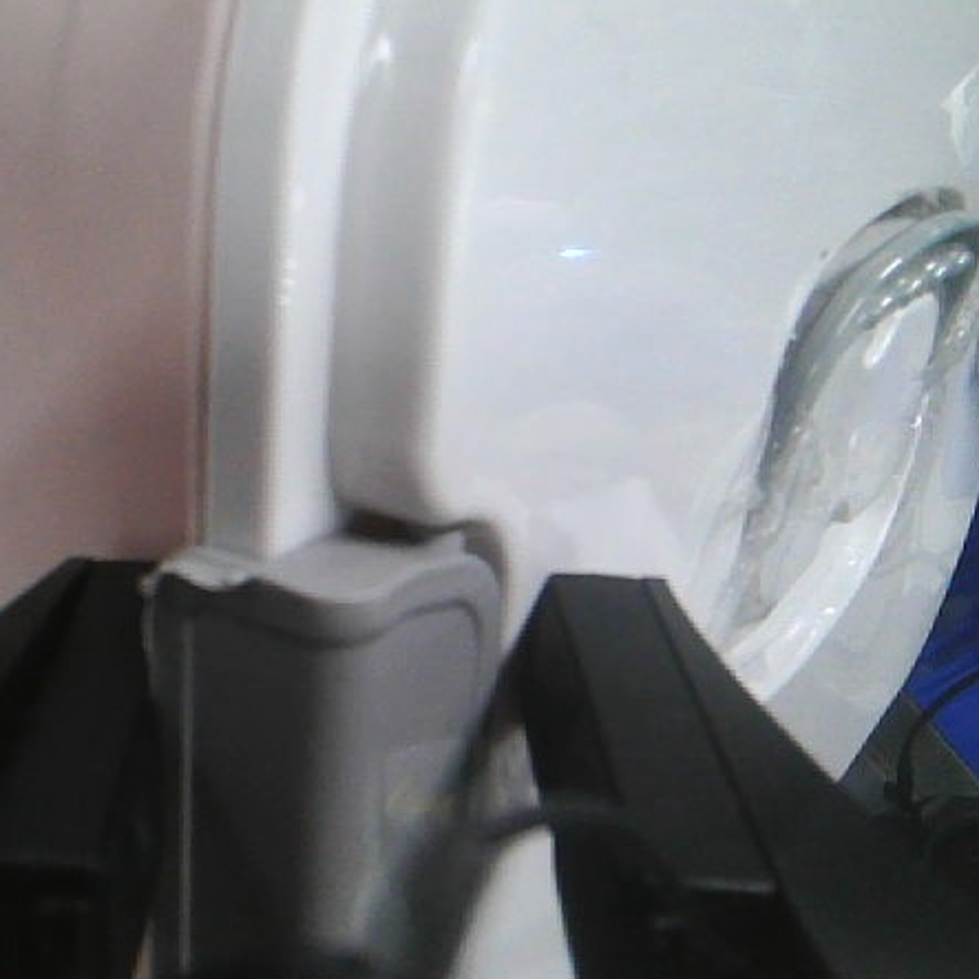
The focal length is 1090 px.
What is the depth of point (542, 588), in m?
0.113
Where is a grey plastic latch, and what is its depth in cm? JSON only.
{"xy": [323, 672], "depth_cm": 9.0}
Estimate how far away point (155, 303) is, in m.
0.098
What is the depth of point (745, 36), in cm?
12.9
